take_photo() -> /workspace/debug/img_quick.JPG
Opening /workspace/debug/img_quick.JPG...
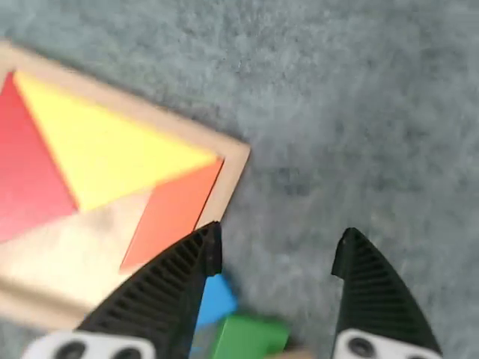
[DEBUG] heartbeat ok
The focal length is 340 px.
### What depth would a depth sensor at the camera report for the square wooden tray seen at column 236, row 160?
17.2 centimetres

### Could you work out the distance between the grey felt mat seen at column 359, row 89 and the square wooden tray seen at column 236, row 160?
7.6 centimetres

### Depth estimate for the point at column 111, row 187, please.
17.0 centimetres

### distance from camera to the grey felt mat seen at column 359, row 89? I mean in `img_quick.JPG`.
18.1 centimetres

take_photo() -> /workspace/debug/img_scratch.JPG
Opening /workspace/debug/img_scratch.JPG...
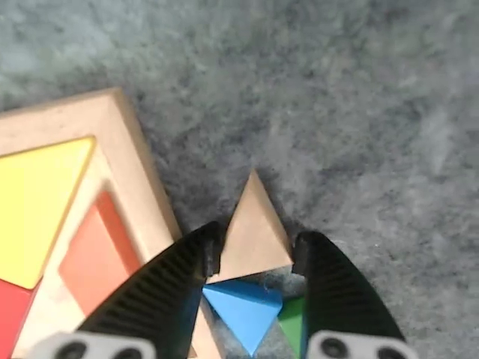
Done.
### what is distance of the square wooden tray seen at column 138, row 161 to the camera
10.5 centimetres

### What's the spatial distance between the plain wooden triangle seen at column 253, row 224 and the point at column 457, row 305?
9.7 centimetres

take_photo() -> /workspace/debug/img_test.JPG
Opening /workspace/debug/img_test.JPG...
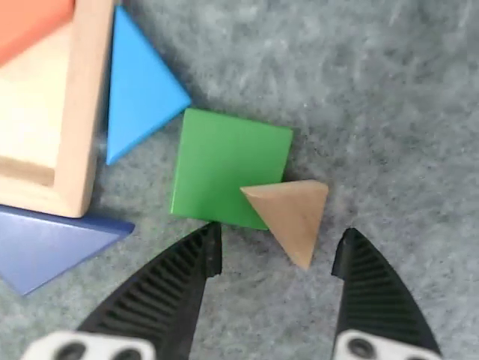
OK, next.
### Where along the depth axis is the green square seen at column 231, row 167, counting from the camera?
11.6 centimetres

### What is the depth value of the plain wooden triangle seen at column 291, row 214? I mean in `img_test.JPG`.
11.6 centimetres

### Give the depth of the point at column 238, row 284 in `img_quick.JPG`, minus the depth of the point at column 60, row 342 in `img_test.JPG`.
11.3 centimetres

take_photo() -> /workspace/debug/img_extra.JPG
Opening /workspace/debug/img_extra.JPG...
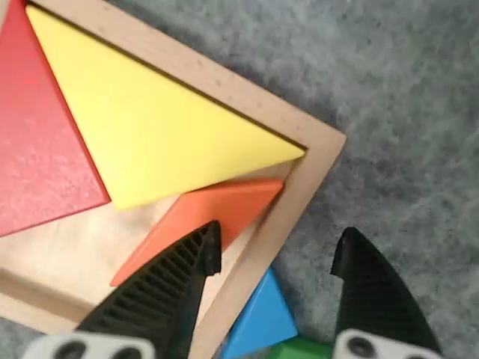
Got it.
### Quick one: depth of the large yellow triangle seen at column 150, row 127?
11.6 centimetres

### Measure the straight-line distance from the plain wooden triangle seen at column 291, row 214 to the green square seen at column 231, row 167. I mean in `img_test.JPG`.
2.6 centimetres

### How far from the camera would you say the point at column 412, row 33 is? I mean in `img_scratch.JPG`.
9.1 centimetres

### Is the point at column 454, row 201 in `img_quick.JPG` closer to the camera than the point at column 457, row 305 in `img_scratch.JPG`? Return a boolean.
false

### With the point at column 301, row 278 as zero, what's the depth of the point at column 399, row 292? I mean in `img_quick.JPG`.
-9.8 centimetres

